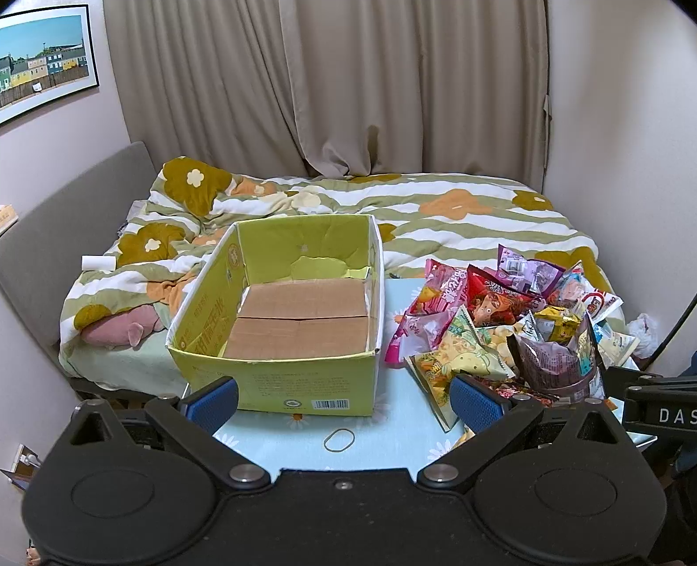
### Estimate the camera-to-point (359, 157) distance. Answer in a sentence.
I'd estimate 1474 millimeters.

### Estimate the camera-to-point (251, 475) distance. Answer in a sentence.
I'd estimate 57 millimeters.

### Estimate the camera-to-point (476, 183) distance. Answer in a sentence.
I'd estimate 1346 millimeters.

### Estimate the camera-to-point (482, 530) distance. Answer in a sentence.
I'd estimate 41 millimeters.

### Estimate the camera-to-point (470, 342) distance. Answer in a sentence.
I'd estimate 362 millimeters.

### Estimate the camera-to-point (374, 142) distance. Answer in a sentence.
I'd estimate 1413 millimeters.

